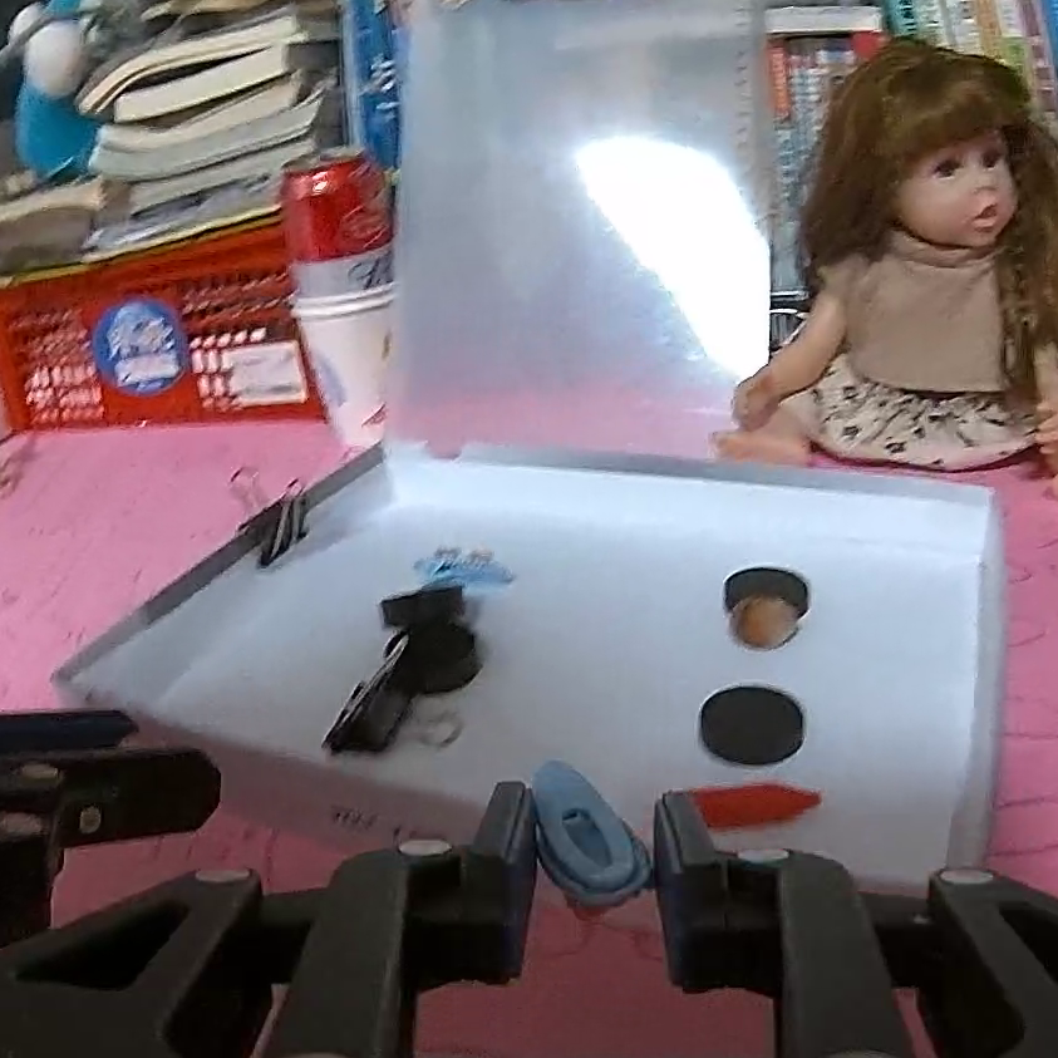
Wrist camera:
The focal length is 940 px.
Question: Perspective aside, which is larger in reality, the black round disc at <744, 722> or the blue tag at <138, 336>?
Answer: blue tag

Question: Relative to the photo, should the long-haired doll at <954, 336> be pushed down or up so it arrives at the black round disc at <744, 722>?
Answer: down

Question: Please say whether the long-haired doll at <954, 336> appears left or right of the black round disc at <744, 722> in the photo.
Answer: right

